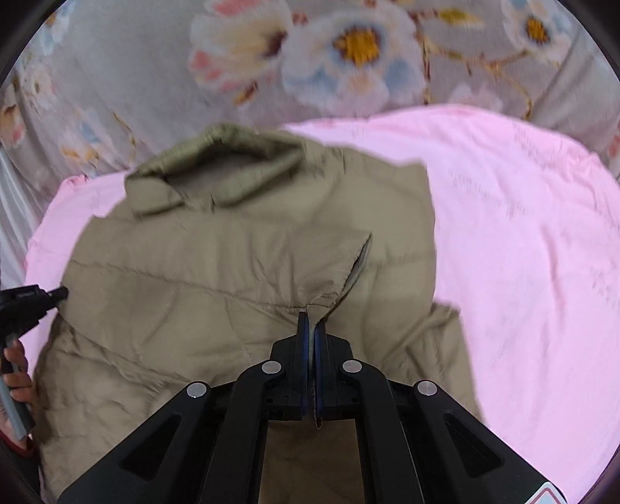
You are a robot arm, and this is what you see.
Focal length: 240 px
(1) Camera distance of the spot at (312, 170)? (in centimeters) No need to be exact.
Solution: Roughly 23 centimeters.
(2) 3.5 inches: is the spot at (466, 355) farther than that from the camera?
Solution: Yes.
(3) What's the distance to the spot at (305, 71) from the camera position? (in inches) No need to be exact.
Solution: 11 inches, roughly.
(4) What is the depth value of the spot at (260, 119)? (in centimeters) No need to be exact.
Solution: Around 36 centimeters.
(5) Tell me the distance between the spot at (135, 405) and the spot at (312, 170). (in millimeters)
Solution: approx 265 millimeters
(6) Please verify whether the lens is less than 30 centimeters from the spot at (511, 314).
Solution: Yes.
